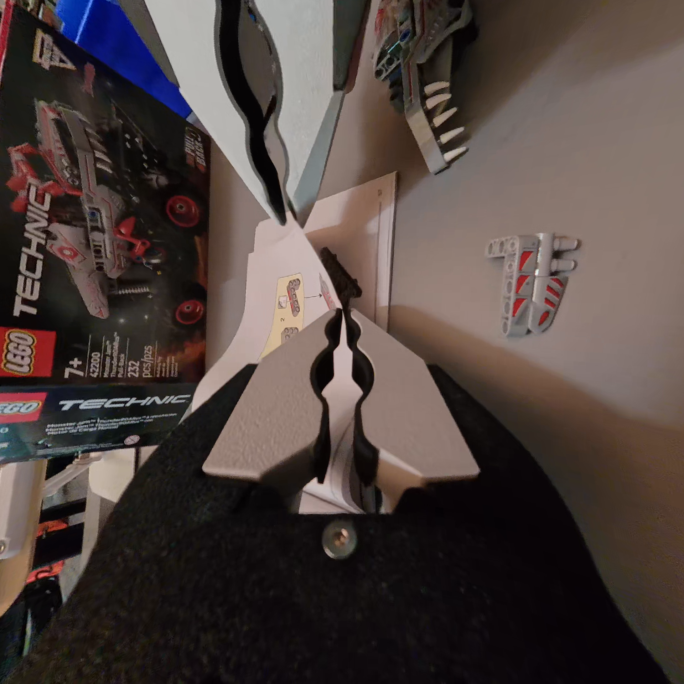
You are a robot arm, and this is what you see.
Is the Lego set box at 92,222 set back farther from the camera than the surface at 587,377? (Y/N) Answer: Y
Say how much deeper the surface at 146,116 sits than the white instruction booklet at 274,296. Round it. Answer: 4 cm
Could you check which is nearer to the camera, the surface at 40,174 or the surface at 523,11? Answer: the surface at 523,11
Which has more distance from the camera: the surface at 146,471 or the surface at 625,239? Answer: the surface at 625,239
Now find how far the surface at 146,471 is from the surface at 523,11. Round it. Answer: 23 cm
